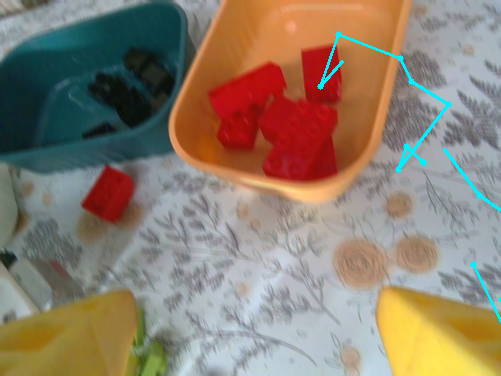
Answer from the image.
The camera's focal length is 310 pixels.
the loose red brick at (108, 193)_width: 4 cm
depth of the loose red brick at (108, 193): 30 cm
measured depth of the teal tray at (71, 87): 40 cm
